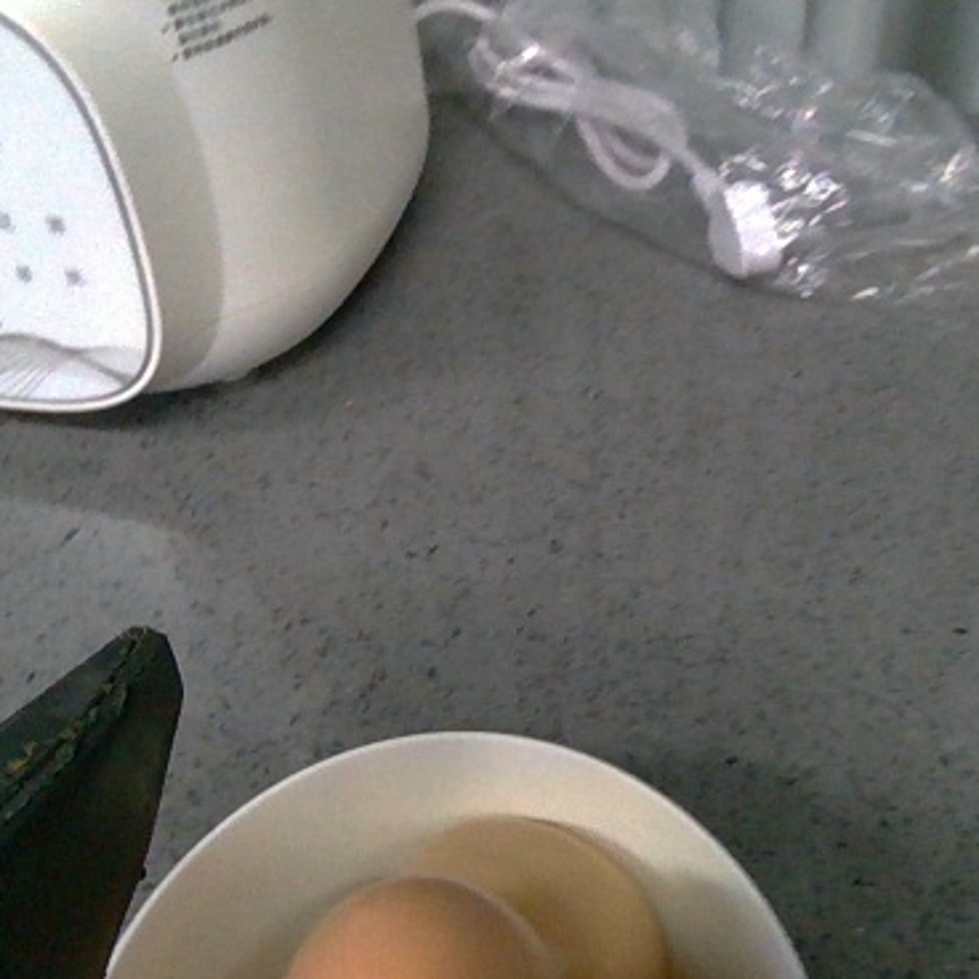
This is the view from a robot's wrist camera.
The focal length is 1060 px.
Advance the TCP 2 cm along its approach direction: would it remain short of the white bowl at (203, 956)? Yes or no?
yes
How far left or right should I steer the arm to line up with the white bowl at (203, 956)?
6.1 cm to the left
